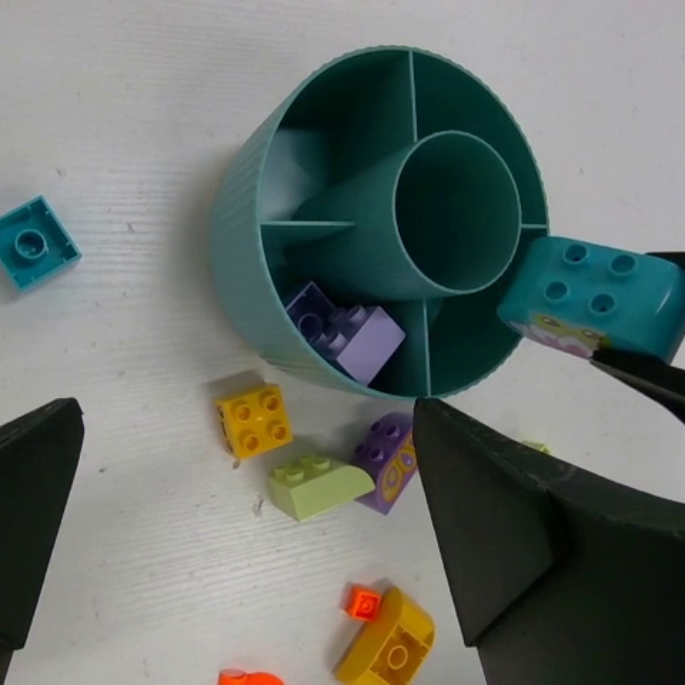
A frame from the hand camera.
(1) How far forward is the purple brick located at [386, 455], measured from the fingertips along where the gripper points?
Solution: 6.7 centimetres
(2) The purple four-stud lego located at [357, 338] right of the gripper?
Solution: yes
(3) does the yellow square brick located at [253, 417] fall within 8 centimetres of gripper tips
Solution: no
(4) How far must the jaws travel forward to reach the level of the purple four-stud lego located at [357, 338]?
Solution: 7.1 centimetres
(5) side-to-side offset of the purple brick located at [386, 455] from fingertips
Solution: 7.3 centimetres right
